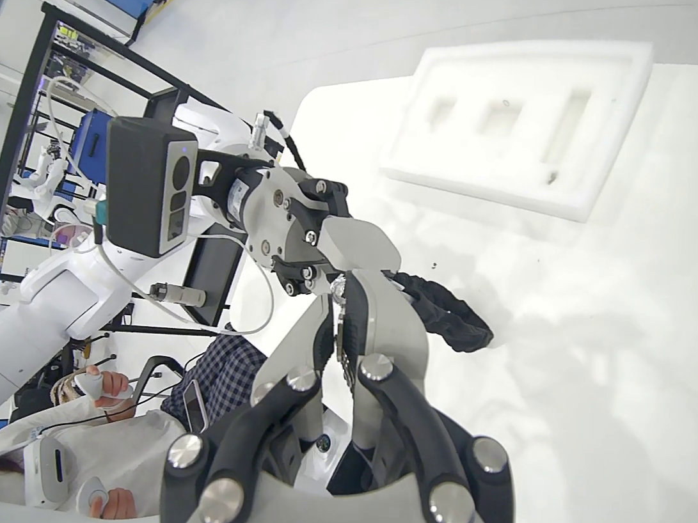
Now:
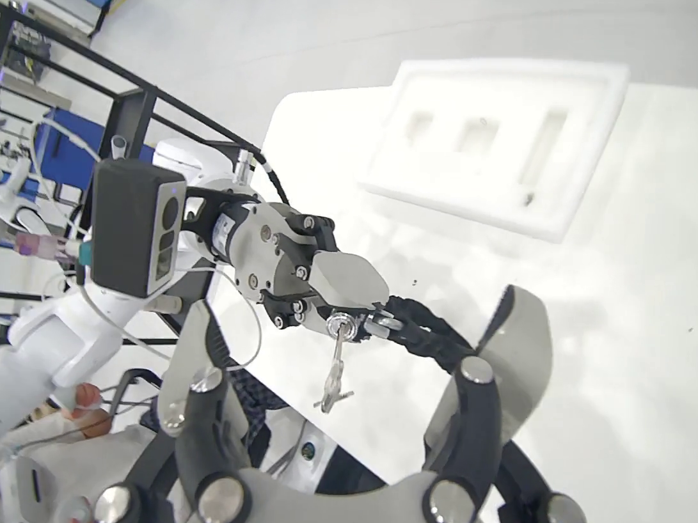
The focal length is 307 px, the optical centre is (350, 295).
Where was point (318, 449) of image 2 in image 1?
[334, 441]
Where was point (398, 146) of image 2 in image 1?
[419, 131]
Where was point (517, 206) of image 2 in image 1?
[539, 184]
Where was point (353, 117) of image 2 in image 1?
[376, 108]
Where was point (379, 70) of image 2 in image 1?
[403, 70]
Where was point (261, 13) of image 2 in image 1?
[289, 19]
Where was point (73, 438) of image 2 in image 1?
[98, 422]
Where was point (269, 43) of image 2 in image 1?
[296, 47]
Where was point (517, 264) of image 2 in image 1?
[540, 246]
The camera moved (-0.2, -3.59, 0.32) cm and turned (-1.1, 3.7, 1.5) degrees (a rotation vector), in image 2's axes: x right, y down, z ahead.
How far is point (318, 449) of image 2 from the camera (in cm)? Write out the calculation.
Match in image 1: (334, 441)
Lens distortion: small
Without the rotation = (334, 441) rotated by (1.1, -3.7, -1.5) degrees = (318, 435)
Disparity in y = 435 − 449 = -14 px
Pixels from centre = 435 − 295 = 140 px
Depth = (focal length × move down − pixels from centre × move ahead) ÷ disparity = (307 × (-3.59) − 140 × 0.32) ÷ (-14) = (-1102.13 − 44.8) ÷ (-14) = -1146.93 ÷ (-14) = 81.9 cm
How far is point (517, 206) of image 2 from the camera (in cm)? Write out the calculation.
Match in image 1: (539, 184)
Lens distortion: too large to triangulate
Estimated depth ≈ 36.4 cm
